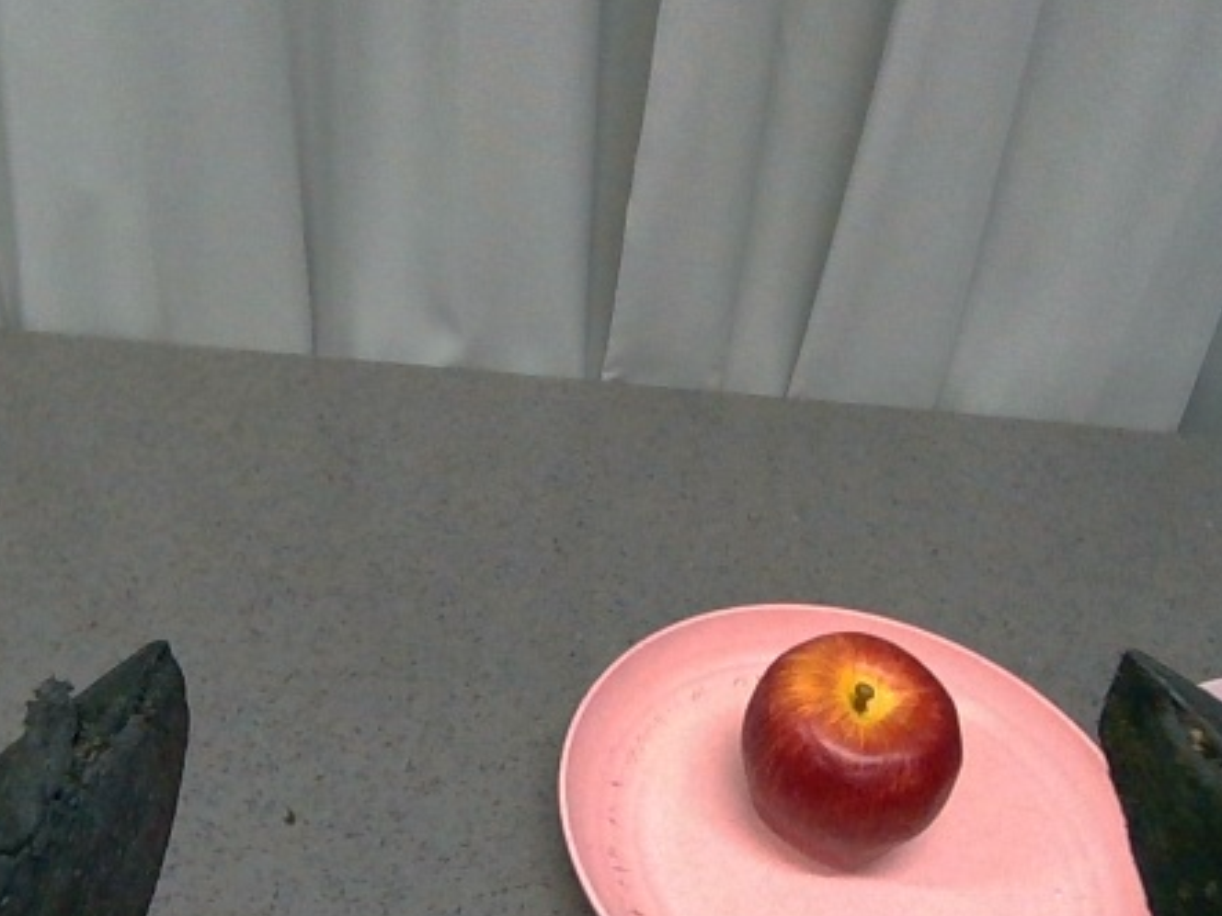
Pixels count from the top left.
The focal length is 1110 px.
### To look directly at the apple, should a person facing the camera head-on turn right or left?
left

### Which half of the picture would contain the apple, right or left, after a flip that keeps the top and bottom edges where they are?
left

